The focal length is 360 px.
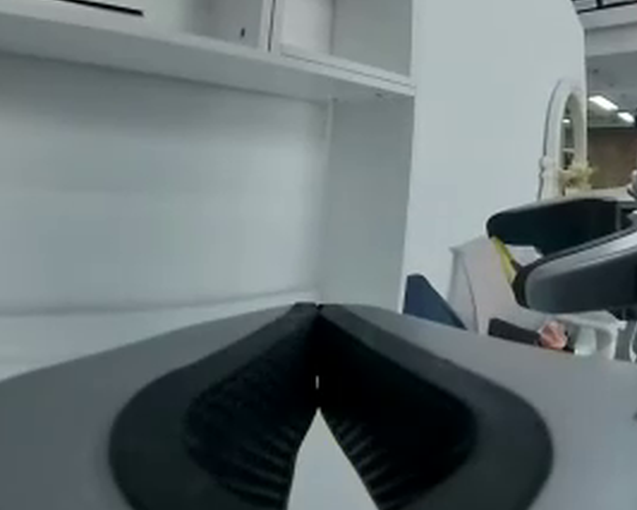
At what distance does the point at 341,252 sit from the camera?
790 mm

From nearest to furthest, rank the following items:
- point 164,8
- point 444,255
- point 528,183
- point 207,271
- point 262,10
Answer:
point 262,10 < point 164,8 < point 207,271 < point 444,255 < point 528,183

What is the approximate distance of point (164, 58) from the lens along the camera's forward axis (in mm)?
418

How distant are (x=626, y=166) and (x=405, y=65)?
7.511 meters

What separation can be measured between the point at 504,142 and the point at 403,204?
903 mm

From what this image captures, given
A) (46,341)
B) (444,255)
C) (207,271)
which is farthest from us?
(444,255)

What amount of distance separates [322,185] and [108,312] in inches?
19.77

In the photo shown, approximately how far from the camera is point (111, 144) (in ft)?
1.770

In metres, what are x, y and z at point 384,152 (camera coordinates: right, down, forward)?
(0.125, -0.187, 0.649)

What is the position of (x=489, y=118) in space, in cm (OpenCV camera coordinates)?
(62.5, -45.8, 116.3)

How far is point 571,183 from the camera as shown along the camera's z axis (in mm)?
1500

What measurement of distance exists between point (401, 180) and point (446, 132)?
522mm

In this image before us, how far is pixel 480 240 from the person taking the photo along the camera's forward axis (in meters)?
1.246

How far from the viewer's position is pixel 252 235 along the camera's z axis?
74.4 cm

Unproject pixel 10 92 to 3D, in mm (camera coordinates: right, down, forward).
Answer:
(-489, -217, 421)

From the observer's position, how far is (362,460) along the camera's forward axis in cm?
10.0

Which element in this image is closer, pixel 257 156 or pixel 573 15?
pixel 257 156

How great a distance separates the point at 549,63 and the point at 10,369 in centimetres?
219.4

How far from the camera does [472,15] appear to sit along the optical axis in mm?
985

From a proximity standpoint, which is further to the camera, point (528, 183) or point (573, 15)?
point (573, 15)

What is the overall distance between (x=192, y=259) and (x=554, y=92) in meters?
1.821

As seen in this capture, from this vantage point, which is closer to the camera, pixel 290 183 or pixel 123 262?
pixel 123 262

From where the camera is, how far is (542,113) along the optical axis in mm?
1450
